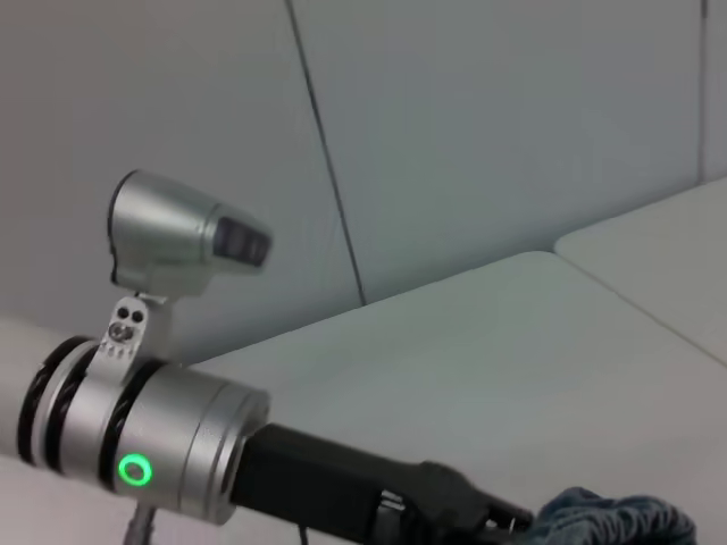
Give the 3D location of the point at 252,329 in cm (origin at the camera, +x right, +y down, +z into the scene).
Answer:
(-11.7, 5.5, 68.5)

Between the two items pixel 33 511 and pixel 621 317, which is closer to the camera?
pixel 33 511

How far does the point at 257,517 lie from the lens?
47.0 cm

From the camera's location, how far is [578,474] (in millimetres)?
449

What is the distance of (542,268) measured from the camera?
0.681 meters

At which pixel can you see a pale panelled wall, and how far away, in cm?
(477, 136), 66.2 cm

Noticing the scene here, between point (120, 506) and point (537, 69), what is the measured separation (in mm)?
514

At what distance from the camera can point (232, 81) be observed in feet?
1.890

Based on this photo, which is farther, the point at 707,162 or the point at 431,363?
the point at 707,162

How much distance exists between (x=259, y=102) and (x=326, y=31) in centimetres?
8.2

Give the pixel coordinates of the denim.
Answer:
(619,514)

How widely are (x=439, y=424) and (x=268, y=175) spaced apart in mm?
269

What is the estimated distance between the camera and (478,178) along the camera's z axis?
684 millimetres

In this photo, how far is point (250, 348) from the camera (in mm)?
660

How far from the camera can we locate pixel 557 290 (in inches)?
25.21

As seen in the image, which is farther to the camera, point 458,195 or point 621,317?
point 458,195

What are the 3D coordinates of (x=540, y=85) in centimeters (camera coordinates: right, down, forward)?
(16.1, -17.9, 65.5)

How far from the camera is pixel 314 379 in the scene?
1.951 ft

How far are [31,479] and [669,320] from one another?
52.9 centimetres
